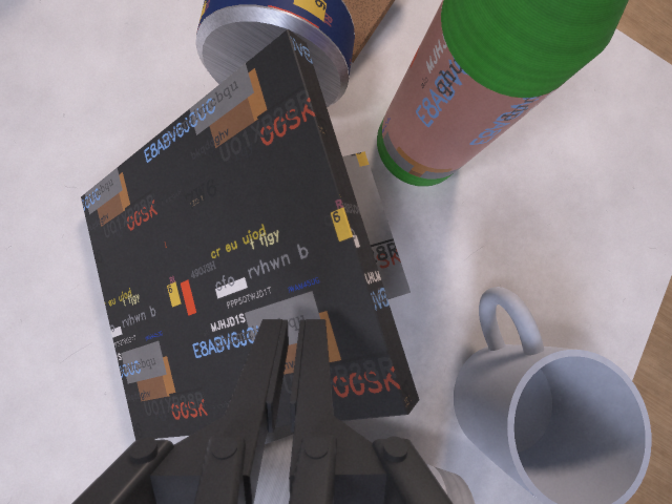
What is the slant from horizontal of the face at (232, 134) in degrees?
39°.
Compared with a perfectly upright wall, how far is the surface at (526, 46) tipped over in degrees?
27°.
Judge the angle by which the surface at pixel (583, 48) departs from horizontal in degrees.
63°.
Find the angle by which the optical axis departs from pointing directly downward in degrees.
12°.
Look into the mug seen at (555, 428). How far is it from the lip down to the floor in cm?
6.0 centimetres.
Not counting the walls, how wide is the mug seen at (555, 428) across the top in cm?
7.0 centimetres.
